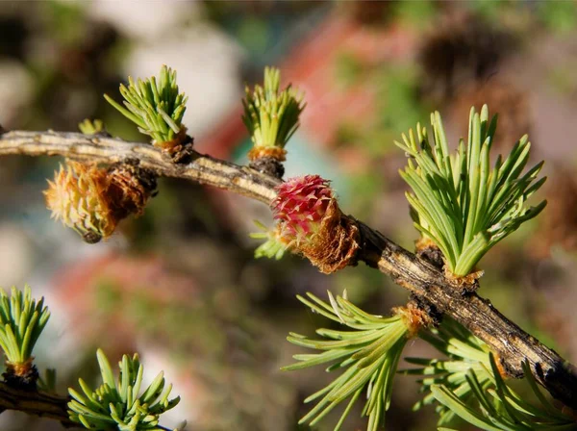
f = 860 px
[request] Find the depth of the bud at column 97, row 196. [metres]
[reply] About 0.104m.
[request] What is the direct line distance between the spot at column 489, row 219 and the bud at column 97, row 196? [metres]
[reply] Around 0.046m.
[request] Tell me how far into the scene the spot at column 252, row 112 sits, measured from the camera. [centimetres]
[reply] It's 11.4cm away.
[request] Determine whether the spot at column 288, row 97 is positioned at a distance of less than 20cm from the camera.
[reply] Yes.
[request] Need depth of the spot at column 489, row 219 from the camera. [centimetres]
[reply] The camera is 9.6cm from the spot at column 489, row 219.
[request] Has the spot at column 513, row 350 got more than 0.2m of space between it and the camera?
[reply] No.
